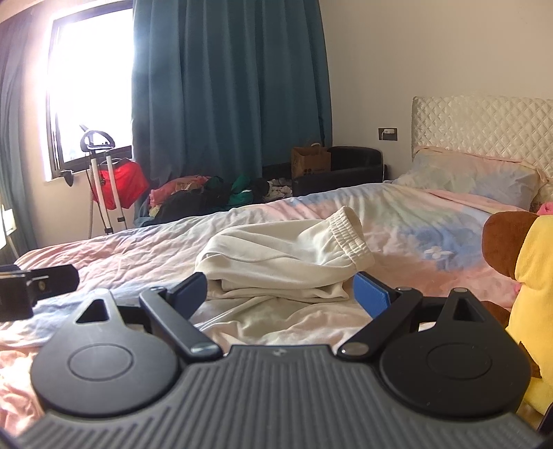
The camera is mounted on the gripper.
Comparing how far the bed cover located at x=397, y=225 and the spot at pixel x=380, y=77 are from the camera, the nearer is the bed cover located at x=397, y=225.
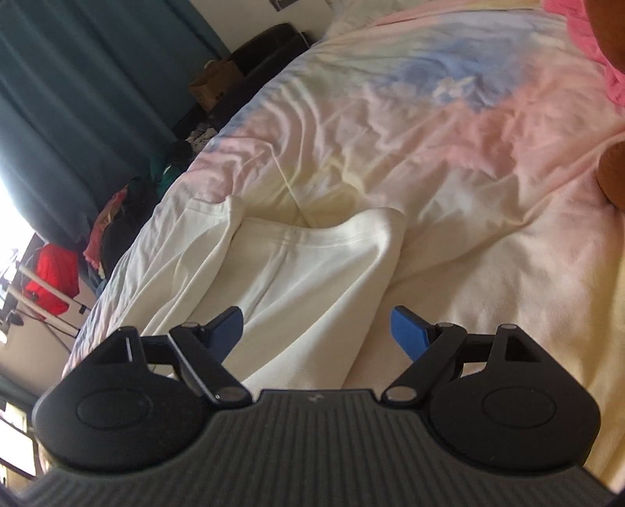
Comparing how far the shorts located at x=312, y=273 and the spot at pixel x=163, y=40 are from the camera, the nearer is the shorts located at x=312, y=273.
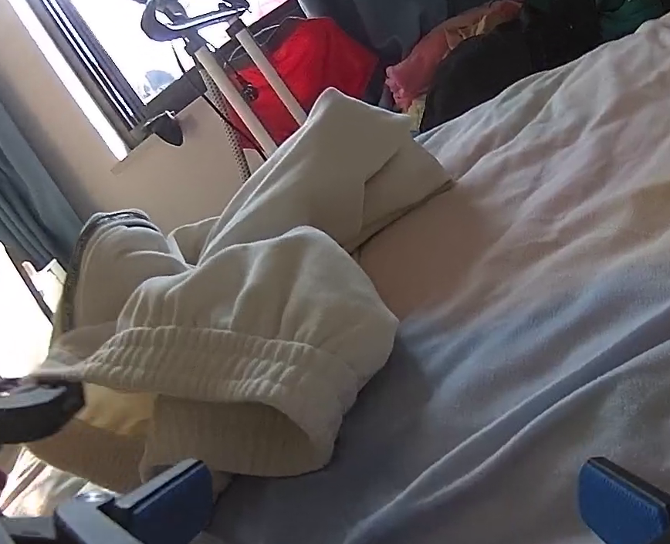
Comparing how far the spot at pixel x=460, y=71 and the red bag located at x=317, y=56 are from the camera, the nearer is the spot at pixel x=460, y=71.
